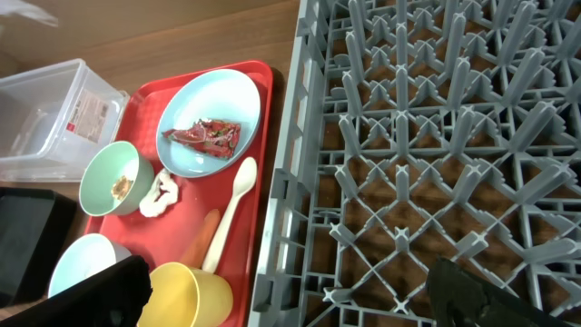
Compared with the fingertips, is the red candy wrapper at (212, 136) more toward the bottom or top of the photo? Top
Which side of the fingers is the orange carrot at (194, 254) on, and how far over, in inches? left: 4.6
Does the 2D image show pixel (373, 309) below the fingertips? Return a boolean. True
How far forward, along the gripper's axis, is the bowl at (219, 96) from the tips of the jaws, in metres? 0.401
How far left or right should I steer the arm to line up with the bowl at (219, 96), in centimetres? left: 11.3
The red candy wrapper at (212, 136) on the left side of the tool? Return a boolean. True
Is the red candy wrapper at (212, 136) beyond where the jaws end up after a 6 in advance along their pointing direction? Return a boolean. True
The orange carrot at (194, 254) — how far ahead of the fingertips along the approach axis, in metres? 0.212
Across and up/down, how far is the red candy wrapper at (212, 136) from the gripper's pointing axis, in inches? left: 4.4, down: 2.8
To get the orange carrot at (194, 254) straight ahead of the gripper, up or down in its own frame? down
